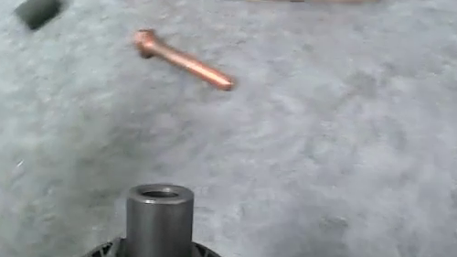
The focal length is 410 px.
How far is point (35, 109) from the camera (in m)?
0.287
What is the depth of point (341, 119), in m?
0.242
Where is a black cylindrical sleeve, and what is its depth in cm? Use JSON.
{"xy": [159, 240], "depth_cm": 11.9}
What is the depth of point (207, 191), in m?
0.240
